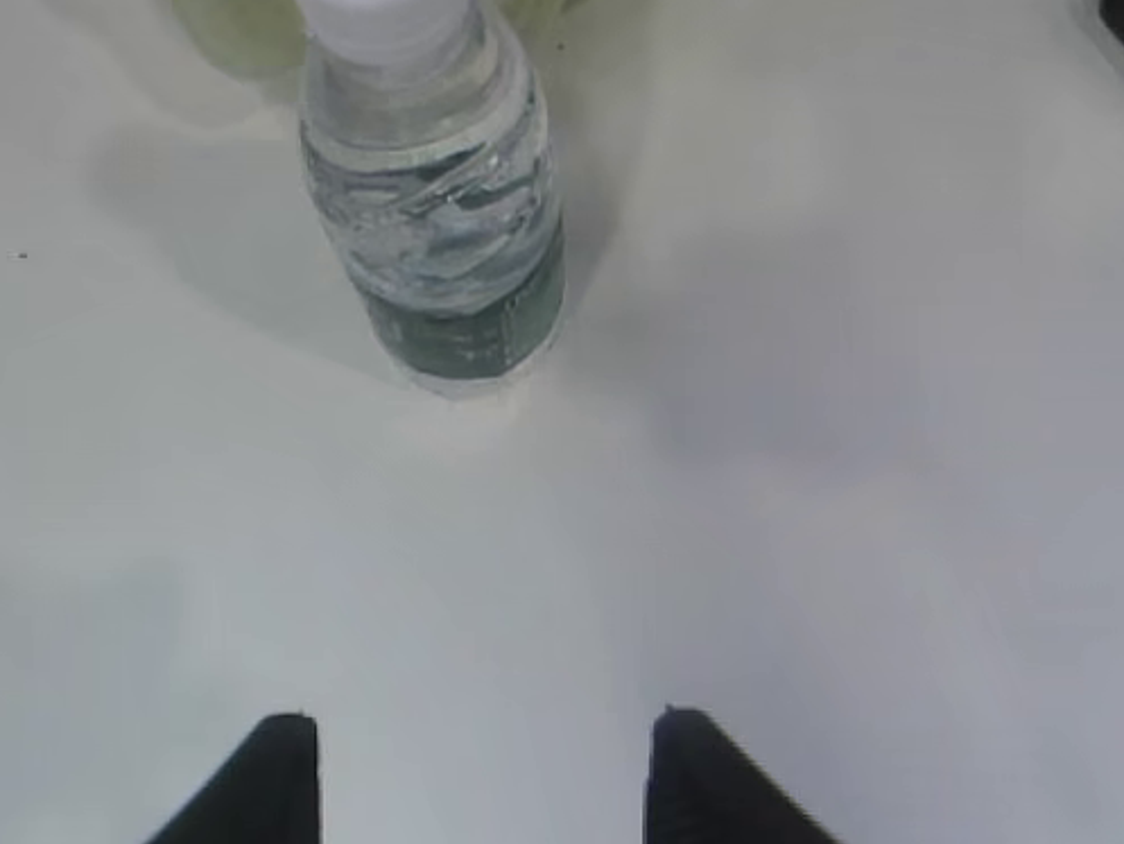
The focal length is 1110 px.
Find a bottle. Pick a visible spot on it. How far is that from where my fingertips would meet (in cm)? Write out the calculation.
Where the fingertips would meet: at (481, 793), depth ≈ 12.0 cm
Bottle: at (430, 197), depth ≈ 22.9 cm
Forward = object depth - fingertip depth = 22.9 - 12.0 = 10.9 cm
Right of the fingertips ≈ -0.8 cm
Down from the fingertips ≈ -9.4 cm
Straight-line distance = √(forward² + right² + down²) = √(10.9² + (-0.8)² + (-9.4)²) = 14.4 cm
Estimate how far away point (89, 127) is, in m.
0.387
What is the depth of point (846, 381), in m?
0.340
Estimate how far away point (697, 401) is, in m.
0.344
